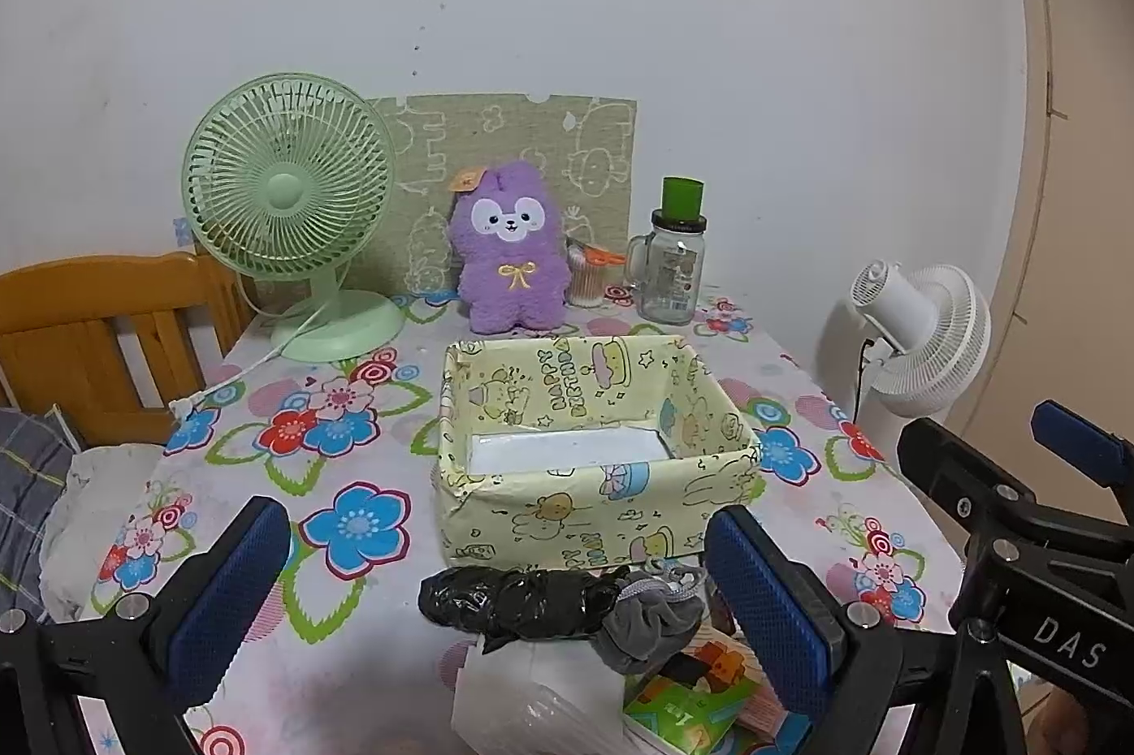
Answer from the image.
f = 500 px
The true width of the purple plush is 127 millimeters.
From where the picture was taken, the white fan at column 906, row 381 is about 619 millimeters away.
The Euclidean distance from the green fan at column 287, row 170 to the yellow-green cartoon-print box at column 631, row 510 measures 397 millimeters.
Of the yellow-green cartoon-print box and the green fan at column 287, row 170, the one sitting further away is the green fan.
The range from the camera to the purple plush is 587 millimeters.
